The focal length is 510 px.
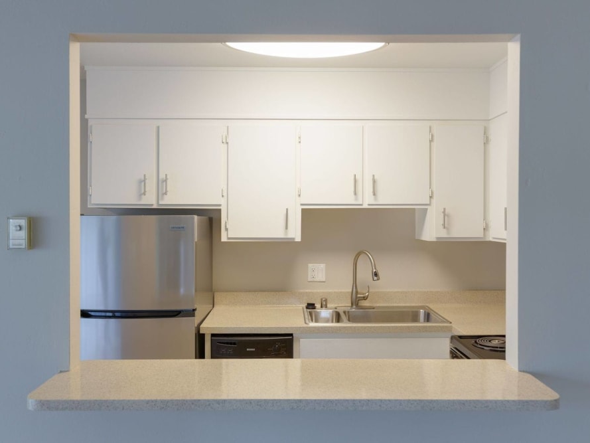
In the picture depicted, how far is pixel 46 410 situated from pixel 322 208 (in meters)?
2.37

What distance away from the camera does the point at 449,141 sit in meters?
3.14

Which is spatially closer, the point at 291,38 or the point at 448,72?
the point at 291,38

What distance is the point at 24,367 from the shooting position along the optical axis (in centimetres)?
147

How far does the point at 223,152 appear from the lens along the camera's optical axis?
3.07 m

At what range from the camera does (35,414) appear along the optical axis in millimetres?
1479

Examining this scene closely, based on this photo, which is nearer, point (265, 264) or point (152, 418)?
point (152, 418)

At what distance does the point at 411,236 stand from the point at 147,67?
2.03 metres

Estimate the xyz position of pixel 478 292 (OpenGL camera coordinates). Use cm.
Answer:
(125, -49, -354)

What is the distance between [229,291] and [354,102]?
1489mm

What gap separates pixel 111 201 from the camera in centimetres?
306

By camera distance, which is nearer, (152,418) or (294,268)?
(152,418)

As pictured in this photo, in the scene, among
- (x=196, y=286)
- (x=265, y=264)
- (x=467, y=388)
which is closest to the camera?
(x=467, y=388)

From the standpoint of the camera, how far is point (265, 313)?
3178 mm

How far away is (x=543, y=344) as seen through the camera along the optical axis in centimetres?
150

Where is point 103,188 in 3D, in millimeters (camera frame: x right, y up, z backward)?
(-1147, 199, -3049)

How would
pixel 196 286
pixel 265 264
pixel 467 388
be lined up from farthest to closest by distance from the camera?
pixel 265 264 > pixel 196 286 > pixel 467 388

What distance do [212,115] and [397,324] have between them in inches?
63.9

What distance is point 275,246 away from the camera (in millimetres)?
3498

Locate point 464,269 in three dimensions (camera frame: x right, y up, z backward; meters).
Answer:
(1.17, -0.33, -3.55)

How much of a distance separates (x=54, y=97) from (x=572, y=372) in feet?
5.56

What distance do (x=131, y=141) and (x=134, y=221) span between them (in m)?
0.59

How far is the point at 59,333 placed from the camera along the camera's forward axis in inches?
57.8
